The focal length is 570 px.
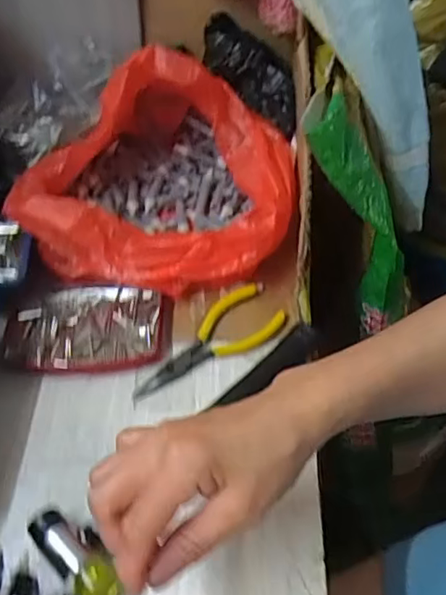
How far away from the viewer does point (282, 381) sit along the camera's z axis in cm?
30.4

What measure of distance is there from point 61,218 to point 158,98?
183 mm

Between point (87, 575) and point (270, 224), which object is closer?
point (87, 575)

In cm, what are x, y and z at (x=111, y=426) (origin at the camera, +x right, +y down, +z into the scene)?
(-7.8, 9.1, 40.0)

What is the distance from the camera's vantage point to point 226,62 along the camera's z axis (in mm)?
543

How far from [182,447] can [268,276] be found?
24.1 cm

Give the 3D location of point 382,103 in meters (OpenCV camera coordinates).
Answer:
(0.119, -0.145, 0.430)

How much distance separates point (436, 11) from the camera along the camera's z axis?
627 mm

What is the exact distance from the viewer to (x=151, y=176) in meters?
0.566

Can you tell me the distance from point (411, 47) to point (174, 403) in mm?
312

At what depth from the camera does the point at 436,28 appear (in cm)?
62.8

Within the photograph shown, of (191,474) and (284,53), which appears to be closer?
(191,474)

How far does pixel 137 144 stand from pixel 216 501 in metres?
0.440

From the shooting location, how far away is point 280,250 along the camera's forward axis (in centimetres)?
46.8

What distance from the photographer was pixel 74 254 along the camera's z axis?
0.446 meters

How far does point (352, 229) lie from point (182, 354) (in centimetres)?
26.3

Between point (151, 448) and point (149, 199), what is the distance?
12.67 inches

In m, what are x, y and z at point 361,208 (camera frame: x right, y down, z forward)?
(0.100, -0.064, 0.413)

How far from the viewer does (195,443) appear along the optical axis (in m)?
0.258

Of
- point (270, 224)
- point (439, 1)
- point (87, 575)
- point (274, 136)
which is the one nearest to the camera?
point (87, 575)

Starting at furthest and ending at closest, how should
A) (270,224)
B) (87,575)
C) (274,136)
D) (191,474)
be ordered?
1. (274,136)
2. (270,224)
3. (87,575)
4. (191,474)

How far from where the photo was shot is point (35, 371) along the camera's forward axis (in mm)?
426

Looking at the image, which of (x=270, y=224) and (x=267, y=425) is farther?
(x=270, y=224)
